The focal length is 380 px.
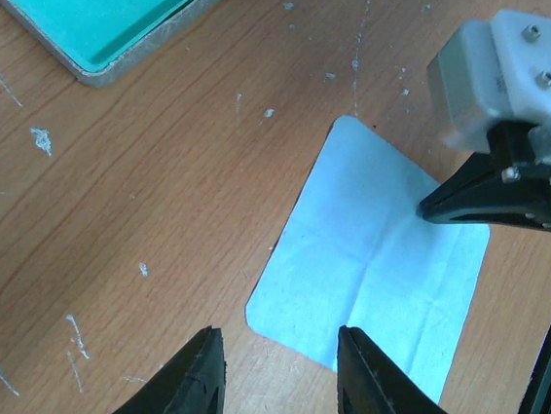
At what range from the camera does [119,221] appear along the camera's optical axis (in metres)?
0.172

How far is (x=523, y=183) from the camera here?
0.167 metres

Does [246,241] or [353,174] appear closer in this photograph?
[246,241]

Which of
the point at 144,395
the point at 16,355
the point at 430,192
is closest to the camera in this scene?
the point at 144,395

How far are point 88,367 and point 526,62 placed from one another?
20.2cm

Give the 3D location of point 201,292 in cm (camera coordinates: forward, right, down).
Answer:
(18.2, -3.6, 4.1)

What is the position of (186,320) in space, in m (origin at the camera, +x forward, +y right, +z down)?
(0.177, -0.042, 0.053)

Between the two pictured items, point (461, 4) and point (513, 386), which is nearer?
point (513, 386)

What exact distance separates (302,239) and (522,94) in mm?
119

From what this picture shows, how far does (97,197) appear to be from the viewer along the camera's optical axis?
0.170 metres

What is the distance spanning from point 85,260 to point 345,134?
15.3 cm

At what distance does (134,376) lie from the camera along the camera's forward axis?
0.544 feet

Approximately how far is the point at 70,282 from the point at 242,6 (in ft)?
0.544

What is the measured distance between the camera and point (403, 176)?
0.238m

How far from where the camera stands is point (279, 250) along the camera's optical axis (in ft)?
0.657

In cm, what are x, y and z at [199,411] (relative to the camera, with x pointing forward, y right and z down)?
(7.8, -1.6, 4.3)

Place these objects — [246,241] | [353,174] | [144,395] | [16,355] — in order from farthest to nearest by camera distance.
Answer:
[353,174]
[246,241]
[16,355]
[144,395]

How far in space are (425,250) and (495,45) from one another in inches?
5.43

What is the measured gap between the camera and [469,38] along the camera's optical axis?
0.131 m

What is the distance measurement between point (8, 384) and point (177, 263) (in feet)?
0.263

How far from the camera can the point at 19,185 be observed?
0.158 meters

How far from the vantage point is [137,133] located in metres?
0.180
